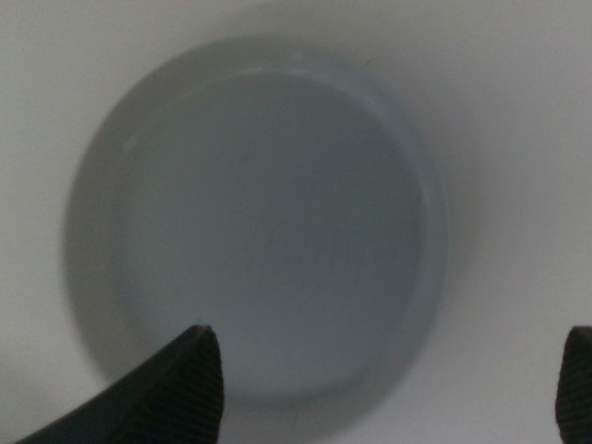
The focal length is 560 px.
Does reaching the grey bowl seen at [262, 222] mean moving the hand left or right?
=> left
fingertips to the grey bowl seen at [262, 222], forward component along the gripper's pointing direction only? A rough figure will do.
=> 155 millimeters
